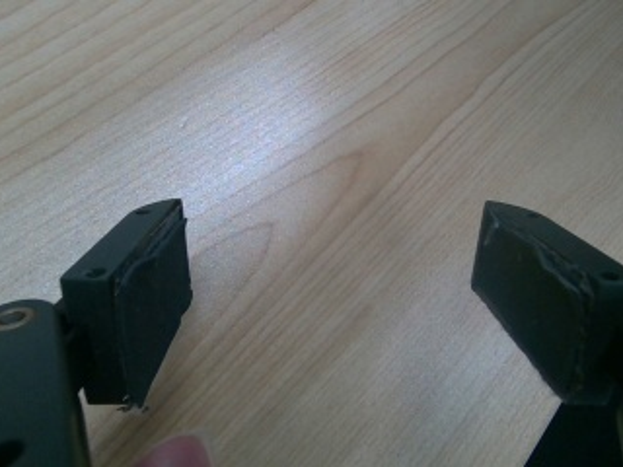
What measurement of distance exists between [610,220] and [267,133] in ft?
0.44

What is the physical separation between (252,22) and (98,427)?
13.3 cm

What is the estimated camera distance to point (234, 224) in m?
0.12

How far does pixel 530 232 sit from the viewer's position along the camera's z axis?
8.6cm

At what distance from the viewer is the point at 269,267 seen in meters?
0.12

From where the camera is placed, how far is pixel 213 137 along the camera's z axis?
130 mm

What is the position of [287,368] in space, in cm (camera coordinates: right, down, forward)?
(-0.7, 3.7, 11.5)

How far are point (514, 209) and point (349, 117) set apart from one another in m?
0.07

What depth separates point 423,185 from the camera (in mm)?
144

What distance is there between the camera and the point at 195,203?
0.12 metres

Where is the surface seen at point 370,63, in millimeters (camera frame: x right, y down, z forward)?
(22, -63, 155)

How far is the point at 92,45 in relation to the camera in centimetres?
13.0

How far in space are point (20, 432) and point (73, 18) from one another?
130 millimetres

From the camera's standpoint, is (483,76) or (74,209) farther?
(483,76)

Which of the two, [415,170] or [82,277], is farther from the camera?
[415,170]

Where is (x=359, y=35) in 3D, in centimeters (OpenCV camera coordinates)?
(1.8, -7.4, 15.8)

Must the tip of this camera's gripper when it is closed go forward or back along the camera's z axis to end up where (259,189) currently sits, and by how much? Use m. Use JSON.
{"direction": "forward", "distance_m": 0.021}

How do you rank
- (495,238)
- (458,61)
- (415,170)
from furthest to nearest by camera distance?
(458,61) → (415,170) → (495,238)

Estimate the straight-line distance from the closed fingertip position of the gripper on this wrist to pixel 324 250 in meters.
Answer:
0.02

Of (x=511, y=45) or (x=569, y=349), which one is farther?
(x=511, y=45)

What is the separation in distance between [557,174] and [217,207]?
128 mm

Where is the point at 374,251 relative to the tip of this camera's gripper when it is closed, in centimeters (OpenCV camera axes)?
(1.6, 1.0, 2.4)

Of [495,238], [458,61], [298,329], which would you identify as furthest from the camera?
[458,61]

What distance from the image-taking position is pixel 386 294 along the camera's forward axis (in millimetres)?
129

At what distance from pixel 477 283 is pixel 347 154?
6.0 cm

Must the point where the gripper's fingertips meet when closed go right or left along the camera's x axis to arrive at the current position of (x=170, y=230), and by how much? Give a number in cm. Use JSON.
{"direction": "left", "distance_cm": 3.3}

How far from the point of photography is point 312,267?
126 millimetres
